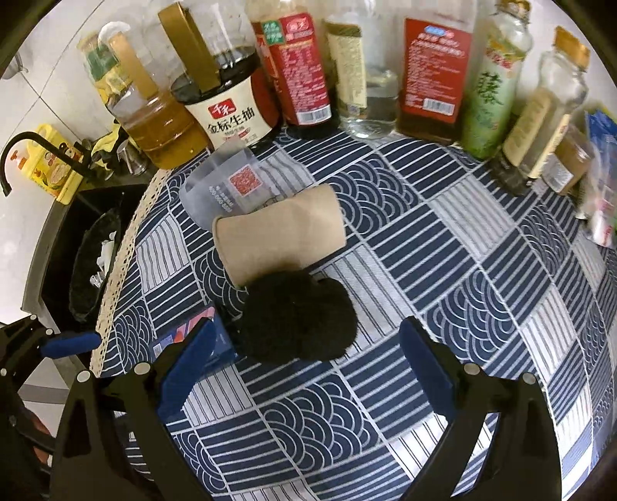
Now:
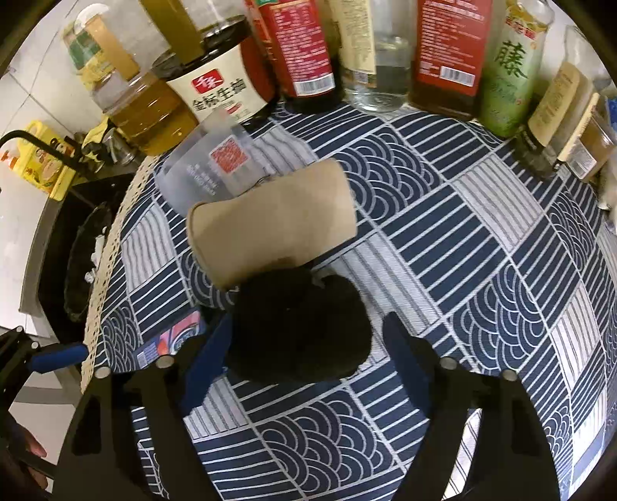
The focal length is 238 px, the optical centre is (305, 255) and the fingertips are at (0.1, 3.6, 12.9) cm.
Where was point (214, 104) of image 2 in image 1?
[227, 129]
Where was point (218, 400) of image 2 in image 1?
[227, 386]
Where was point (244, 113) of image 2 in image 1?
[252, 138]
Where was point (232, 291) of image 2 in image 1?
[241, 292]
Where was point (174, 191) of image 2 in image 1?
[195, 206]
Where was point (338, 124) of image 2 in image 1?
[333, 151]
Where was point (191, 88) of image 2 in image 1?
[207, 114]
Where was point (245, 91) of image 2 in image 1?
[254, 118]
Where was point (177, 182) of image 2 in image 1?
[199, 199]
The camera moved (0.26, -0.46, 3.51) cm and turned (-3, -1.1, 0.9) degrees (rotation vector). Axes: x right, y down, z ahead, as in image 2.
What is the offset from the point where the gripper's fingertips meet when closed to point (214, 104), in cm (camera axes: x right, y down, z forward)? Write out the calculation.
Match in image 1: (227, 129)
Lens distortion: too large to triangulate
Depth ≈ 17.1 cm
Right of the camera ≈ -8.2 cm
Down from the camera ≈ -13.6 cm
Offset = (right, down, depth) - fingertips = (-8.2, -13.6, 17.1) - (0.1, 3.6, 12.9) = (-8.3, -17.2, 4.2) cm
Between the fingers? no
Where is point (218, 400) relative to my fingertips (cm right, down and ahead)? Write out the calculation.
Match in image 1: (227, 386)
Lens distortion: too large to triangulate
Depth ≈ 14.1 cm
Right of the camera ≈ -6.3 cm
Down from the camera ≈ 10.6 cm
Offset = (right, down, depth) - fingertips = (-6.3, 10.6, 14.1) - (0.1, 3.6, 12.9) = (-6.4, 7.0, 1.2) cm
Between the fingers? no
